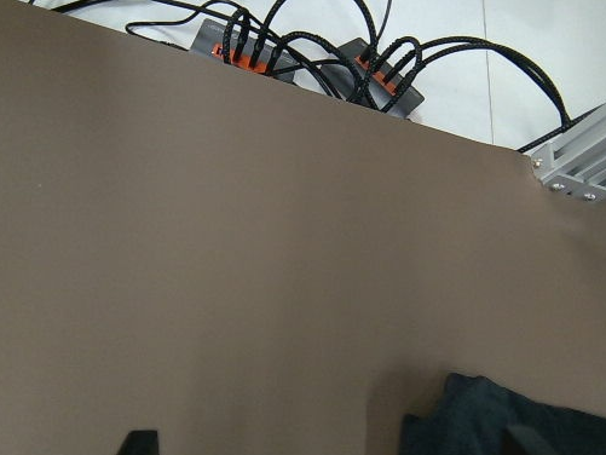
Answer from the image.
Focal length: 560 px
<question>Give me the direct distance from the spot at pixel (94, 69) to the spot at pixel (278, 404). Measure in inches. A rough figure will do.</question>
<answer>10 in</answer>
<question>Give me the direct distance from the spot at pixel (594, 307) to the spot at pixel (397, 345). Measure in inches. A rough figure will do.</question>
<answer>7 in</answer>
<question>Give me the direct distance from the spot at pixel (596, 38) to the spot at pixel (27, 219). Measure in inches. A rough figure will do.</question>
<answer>29 in</answer>
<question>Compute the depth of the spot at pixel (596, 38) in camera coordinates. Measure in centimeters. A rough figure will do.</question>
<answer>76 cm</answer>
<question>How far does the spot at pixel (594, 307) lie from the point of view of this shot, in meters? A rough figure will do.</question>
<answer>0.45 m</answer>
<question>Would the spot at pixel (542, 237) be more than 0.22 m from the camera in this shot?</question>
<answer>Yes</answer>
